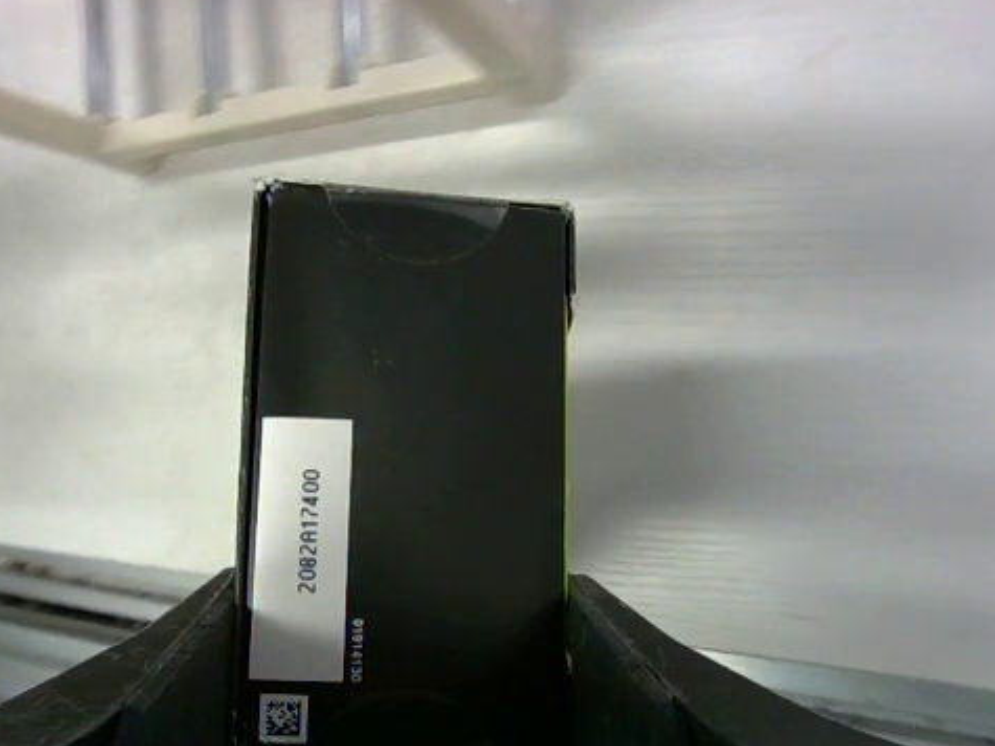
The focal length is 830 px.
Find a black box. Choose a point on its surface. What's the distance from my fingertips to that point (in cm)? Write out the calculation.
Where the fingertips would meet: pixel (392, 579), depth: about 14.9 cm
Black box: pixel (401, 571), depth: about 12.4 cm
Ahead = object depth - fingertip depth = 12.4 - 14.9 = -2.5 cm
Right of the fingertips: about 0.2 cm
Down from the fingertips: about -0.4 cm
Total distance = sqrt(ahead^2 + right^2 + down^2) = sqrt((-2.5)^2 + 0.2^2 + (-0.4)^2) = 2.5 cm
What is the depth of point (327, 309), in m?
0.128
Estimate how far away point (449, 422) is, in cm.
12.7
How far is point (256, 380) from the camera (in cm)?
12.6
